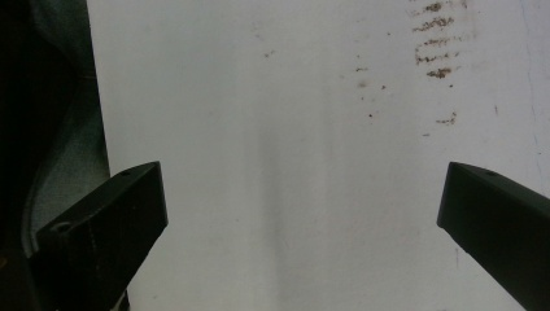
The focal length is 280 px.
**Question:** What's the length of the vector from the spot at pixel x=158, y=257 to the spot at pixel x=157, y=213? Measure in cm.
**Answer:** 13.2 cm.

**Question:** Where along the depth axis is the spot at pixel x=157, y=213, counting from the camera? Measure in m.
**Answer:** 0.090 m.

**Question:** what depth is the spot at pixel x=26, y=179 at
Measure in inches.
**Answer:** 10.5 in.

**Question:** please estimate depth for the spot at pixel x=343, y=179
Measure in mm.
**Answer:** 198 mm.

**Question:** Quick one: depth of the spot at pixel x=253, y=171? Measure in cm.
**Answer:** 19.8 cm.

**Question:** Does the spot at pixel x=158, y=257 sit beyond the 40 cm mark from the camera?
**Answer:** No.

